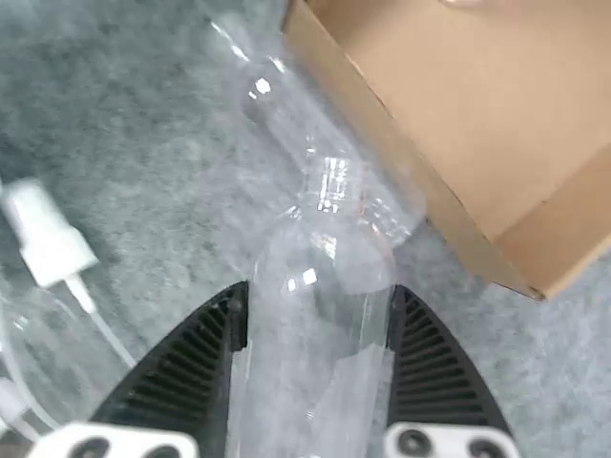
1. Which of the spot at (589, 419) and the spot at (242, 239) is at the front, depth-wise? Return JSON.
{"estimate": "spot at (242, 239)"}
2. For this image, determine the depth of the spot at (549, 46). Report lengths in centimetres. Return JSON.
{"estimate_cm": 21.4}
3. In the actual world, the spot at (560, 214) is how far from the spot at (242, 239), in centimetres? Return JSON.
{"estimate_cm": 14.8}
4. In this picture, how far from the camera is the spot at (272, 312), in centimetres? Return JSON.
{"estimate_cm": 12.9}
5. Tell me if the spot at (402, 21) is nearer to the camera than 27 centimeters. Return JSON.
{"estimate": true}
